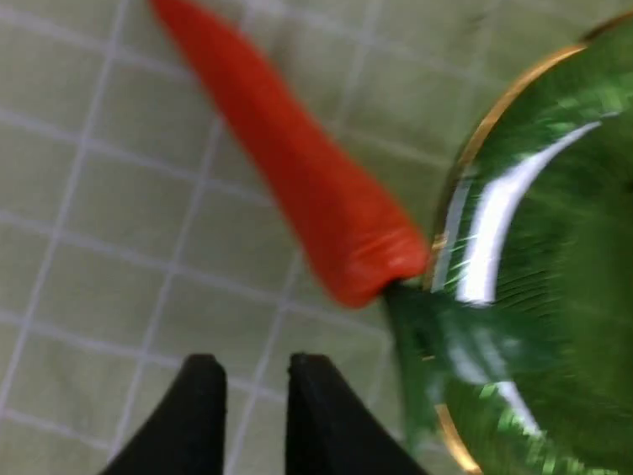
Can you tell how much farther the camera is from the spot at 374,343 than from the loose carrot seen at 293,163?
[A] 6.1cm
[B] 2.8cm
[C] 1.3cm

[A] 6.1cm

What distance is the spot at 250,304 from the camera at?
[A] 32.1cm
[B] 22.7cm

[A] 32.1cm

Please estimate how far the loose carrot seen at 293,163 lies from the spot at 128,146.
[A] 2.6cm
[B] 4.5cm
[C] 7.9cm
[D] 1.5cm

[C] 7.9cm

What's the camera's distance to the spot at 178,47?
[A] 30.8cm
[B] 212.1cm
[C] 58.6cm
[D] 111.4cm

[A] 30.8cm

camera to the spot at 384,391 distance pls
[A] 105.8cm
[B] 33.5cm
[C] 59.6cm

[B] 33.5cm

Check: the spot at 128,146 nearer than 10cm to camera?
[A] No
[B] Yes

[A] No

